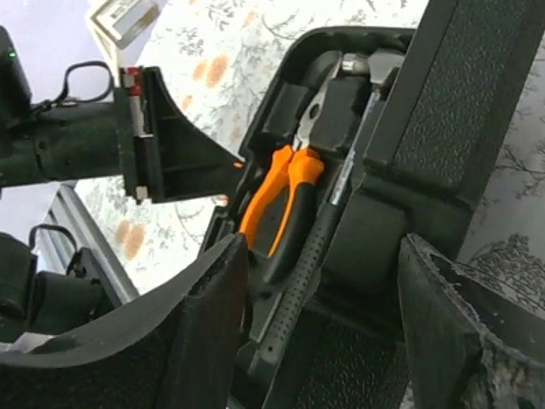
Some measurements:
1. Please report the distance between the lens and the surface at column 55, row 244. Report lengths in inches. Number only.
29.9
2. How far back from the lens is the surface at column 171, row 190 (inches)? Number only.
16.1
3. Next, the distance between the surface at column 55, row 244 and the surface at column 188, row 274. Report lengths in inches. Number only.
27.8
4. Based on this photo, what's the distance between the surface at column 171, row 190 and the surface at column 39, row 282 (inches)? Number only.
9.0
5. Please compute the straight-line distance between the surface at column 348, row 85 and the surface at column 401, row 80. Report lengths in inches. Number only.
7.9
